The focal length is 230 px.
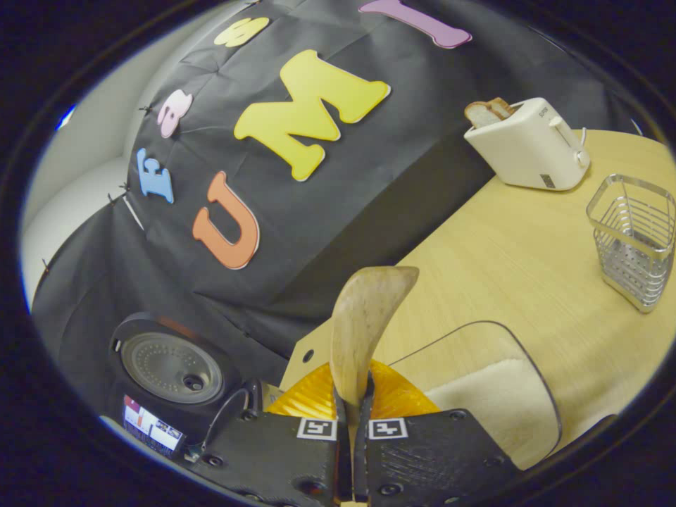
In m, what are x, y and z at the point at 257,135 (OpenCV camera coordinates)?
(-0.224, -0.375, 0.538)

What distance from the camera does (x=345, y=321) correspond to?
90 mm

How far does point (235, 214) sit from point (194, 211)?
0.216m

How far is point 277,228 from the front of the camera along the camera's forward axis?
682 mm

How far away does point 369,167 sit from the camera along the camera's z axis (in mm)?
524

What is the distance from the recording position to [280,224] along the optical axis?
67.2cm

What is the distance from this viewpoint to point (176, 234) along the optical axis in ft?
2.723

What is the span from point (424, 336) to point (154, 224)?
46.49 inches

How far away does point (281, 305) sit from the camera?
0.865 metres

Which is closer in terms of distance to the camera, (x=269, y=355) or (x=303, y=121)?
(x=303, y=121)

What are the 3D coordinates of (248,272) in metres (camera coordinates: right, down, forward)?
(-0.331, 0.074, 0.808)

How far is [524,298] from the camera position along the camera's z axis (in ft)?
0.735

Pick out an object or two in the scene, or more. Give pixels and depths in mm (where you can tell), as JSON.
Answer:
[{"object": "toaster", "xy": [529, 144]}, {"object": "clear rice tub", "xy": [501, 394]}, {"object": "spoon", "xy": [363, 317]}, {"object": "bench", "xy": [522, 246], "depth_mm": 289}]

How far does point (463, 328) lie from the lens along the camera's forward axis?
0.931ft

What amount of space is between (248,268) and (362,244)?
426mm

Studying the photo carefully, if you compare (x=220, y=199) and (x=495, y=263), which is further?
(x=220, y=199)

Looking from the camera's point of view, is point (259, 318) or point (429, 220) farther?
point (259, 318)

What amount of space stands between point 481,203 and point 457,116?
25.0 cm
